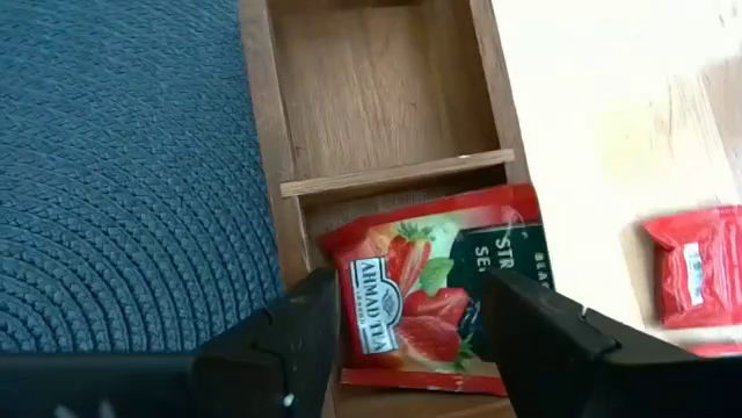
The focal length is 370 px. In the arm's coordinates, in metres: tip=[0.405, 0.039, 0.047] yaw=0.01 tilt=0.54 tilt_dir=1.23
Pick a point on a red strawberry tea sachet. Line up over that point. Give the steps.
Red strawberry tea sachet: at (438, 295)
Going straight down, the gripper lands at: (383, 271)
Gap right in the picture ≈ 0.020 m
Gap up in the picture ≈ -0.009 m
Picture right, in the arm's axes = (cos(yaw), sin(yaw)) = (cos(0.01), sin(0.01)) = (1.000, 0.010)
Picture up, in the arm's axes = (-sin(yaw), cos(yaw)) = (-0.010, 1.000)
Move = gap right · picture right + gap up · picture up = 0.020 · (1.000, 0.010) + (-0.009) · (-0.010, 1.000) = (0.020, -0.009) m
Target = tip + move = (0.405, 0.039) + (0.020, -0.009) = (0.425, 0.030) m
Distance to move = √(0.020² + (-0.009)²) = 0.022 m
Lined up to begin with (within 0.02 m)? 0.022 ≥ 0.02, so no
